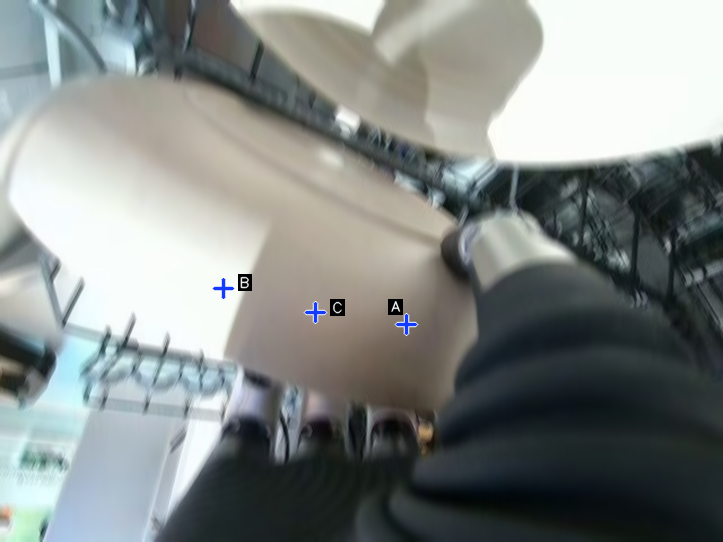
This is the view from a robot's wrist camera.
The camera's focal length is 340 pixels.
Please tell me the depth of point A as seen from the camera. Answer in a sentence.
Point A sits about 9.3 cm away.
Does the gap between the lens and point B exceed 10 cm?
no
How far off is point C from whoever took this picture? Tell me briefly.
Maybe 8.8 cm.
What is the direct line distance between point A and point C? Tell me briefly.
2.5 cm
